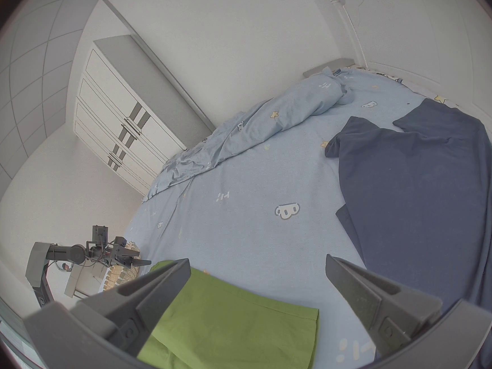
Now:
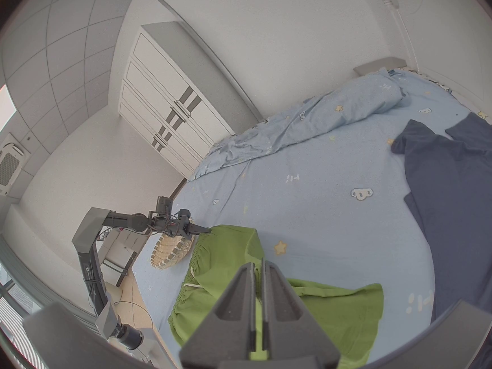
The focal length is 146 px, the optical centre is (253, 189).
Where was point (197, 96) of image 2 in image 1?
[146, 112]
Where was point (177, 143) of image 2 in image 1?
[132, 161]
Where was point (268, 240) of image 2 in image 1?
[194, 268]
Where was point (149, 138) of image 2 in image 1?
[104, 158]
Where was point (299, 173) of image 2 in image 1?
[229, 190]
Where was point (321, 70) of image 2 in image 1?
[271, 77]
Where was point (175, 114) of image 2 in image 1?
[126, 132]
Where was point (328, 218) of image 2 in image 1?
[250, 242]
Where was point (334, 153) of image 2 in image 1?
[265, 164]
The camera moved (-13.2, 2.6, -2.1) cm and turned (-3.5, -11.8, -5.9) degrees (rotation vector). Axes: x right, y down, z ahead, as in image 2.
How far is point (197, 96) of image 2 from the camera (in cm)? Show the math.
Same point in image 1: (146, 112)
Lens distortion: too large to triangulate
Depth by eye ≈ 117.7 cm
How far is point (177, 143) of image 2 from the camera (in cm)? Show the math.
Same point in image 1: (132, 161)
Lens distortion: too large to triangulate
Depth by eye ≈ 180.5 cm
